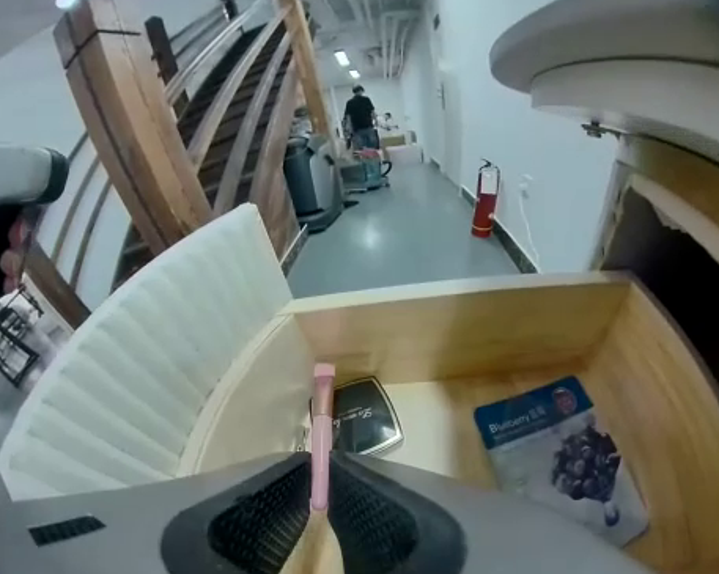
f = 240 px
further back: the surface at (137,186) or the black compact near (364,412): The surface at (137,186)
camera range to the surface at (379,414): 16.1 centimeters
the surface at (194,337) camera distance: 10.1 centimeters
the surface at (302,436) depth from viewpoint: 16.7 centimeters
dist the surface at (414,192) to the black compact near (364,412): 277.5 centimeters
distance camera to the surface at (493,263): 136.6 centimeters
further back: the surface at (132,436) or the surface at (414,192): The surface at (414,192)
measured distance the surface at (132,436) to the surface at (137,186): 67.2 centimeters
